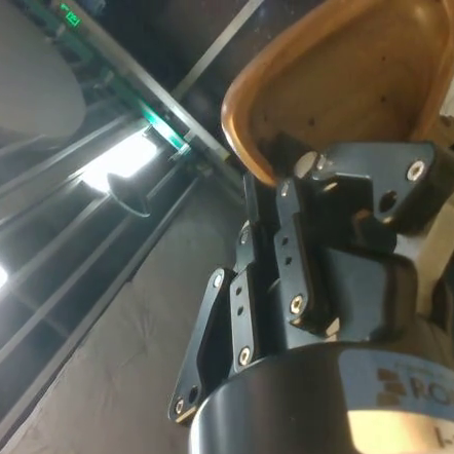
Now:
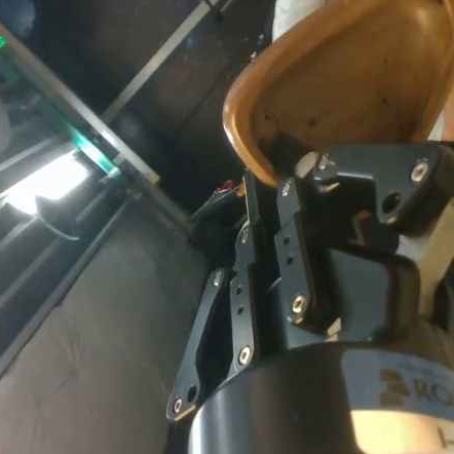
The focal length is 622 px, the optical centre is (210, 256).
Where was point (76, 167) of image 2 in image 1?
[147, 145]
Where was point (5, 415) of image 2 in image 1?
[78, 385]
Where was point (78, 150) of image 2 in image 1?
[150, 127]
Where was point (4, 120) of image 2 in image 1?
[79, 99]
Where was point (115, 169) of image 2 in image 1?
[185, 146]
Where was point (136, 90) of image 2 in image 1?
[207, 65]
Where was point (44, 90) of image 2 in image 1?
[117, 68]
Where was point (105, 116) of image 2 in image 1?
[176, 92]
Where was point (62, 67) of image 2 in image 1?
[134, 44]
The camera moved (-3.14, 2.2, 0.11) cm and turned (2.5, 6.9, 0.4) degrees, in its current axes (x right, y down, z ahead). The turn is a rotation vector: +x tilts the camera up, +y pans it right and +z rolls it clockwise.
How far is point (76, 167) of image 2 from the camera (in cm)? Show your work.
Same point in image 1: (147, 145)
Lens distortion: small
With the camera's turn undone = (147, 145) rotated by (-2.5, -6.9, -0.4) degrees = (70, 172)
Parallax in x = 70 − 76 = -6 px, too small to triangulate
Depth ≈ 359.4 cm
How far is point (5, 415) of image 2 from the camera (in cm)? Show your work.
Same point in image 1: (78, 385)
Lens distortion: small
With the camera's turn undone = (78, 385) rotated by (-2.5, -6.9, -0.4) degrees = (-4, 420)
Parallax in x = -4 − 5 = -9 px, too small to triangulate
Depth ≈ 211.6 cm
